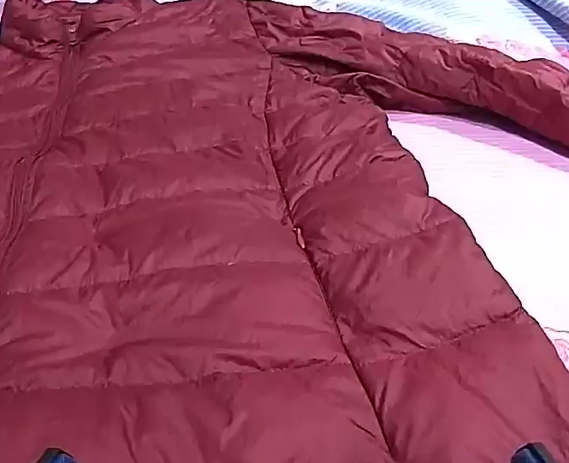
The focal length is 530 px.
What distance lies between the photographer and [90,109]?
1.293ft

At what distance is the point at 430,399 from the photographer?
20.0cm

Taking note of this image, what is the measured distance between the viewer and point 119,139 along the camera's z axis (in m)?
0.35

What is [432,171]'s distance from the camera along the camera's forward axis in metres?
0.36

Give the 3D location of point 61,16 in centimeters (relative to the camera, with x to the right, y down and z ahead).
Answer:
(-24.4, -24.6, 52.5)

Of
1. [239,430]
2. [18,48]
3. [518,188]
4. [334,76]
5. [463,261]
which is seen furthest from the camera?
[18,48]

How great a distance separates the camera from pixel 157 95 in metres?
0.40

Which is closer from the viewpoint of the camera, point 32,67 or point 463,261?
point 463,261

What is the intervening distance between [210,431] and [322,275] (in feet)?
0.32

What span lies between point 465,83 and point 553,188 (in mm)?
116

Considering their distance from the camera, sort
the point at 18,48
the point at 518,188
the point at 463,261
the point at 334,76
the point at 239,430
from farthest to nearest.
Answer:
the point at 18,48 > the point at 334,76 > the point at 518,188 > the point at 463,261 > the point at 239,430

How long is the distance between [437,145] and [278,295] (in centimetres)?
21.9

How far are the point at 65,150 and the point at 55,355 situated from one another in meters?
0.18

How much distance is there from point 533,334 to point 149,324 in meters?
0.17

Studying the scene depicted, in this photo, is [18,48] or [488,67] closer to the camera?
[488,67]

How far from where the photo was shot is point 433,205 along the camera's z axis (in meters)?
0.29

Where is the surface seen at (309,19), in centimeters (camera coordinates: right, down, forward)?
(2.3, -20.7, 49.2)

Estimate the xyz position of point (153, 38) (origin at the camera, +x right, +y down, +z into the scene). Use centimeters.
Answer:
(-12.6, -19.1, 49.0)

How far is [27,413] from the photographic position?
18.3cm

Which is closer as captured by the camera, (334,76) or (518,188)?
(518,188)

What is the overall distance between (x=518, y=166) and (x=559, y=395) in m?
0.22

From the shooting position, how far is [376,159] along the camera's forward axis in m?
0.32

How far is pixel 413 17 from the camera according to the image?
574 mm
